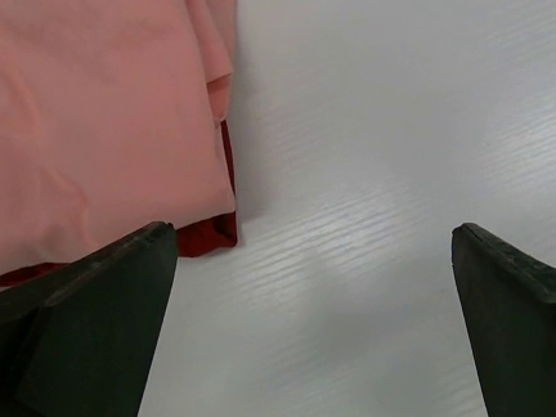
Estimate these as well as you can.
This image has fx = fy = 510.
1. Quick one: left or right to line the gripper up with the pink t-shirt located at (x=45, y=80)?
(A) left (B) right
(A)
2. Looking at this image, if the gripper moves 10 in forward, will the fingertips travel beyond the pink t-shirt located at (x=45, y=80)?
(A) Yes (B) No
(A)
